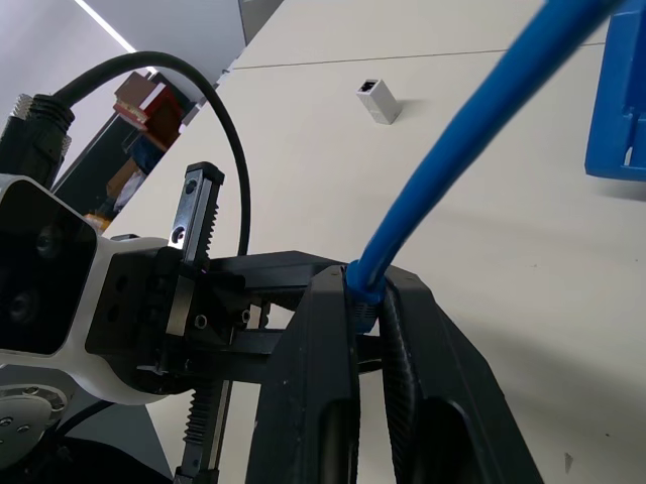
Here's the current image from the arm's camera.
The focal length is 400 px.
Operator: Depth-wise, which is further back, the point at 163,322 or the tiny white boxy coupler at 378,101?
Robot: the tiny white boxy coupler at 378,101
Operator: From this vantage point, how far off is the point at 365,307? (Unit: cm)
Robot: 8.6 centimeters
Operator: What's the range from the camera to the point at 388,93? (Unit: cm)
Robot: 31.1 centimeters
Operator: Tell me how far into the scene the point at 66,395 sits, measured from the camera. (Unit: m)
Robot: 0.213 meters
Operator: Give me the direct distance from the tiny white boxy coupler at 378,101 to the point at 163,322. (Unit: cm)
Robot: 24.3 centimeters
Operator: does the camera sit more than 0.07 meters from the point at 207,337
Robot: yes
